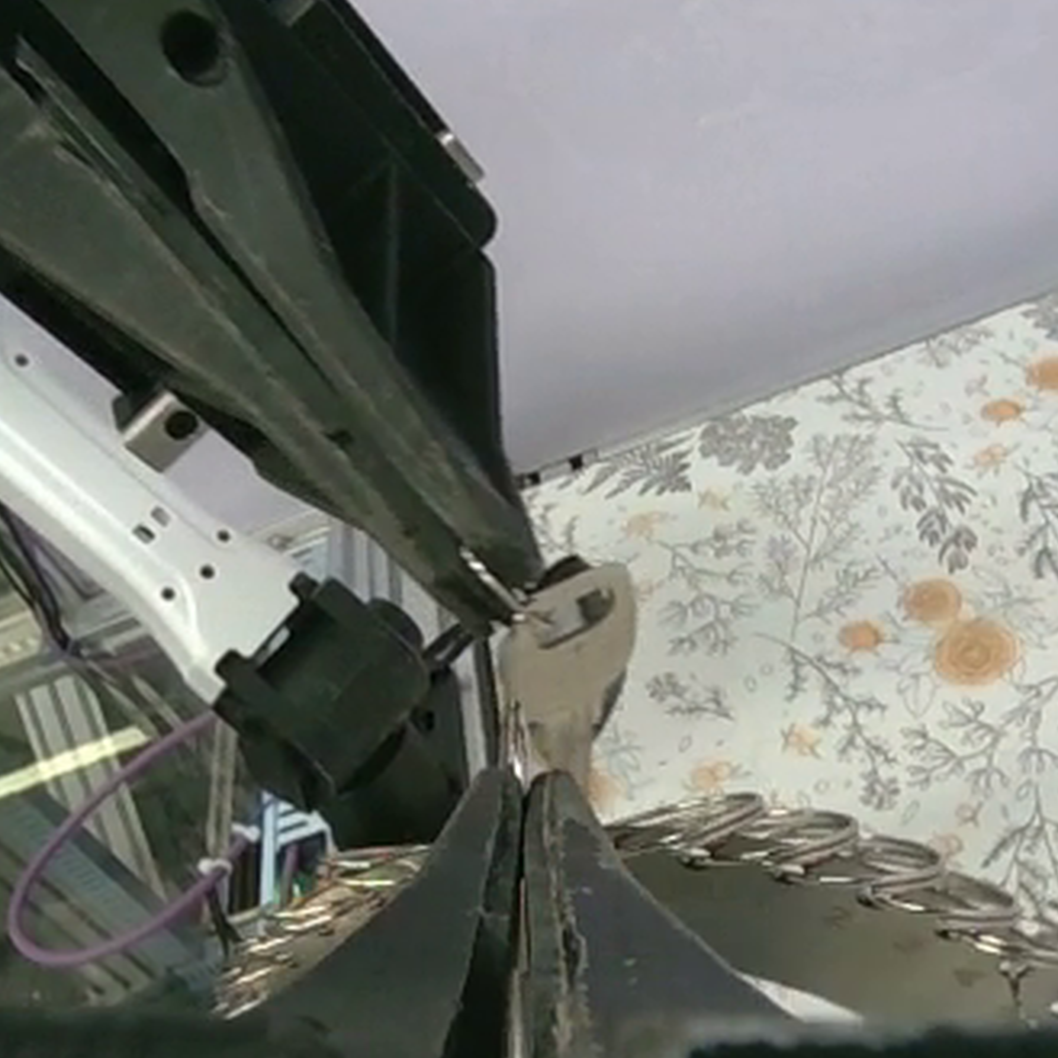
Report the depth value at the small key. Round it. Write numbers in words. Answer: seventeen centimetres
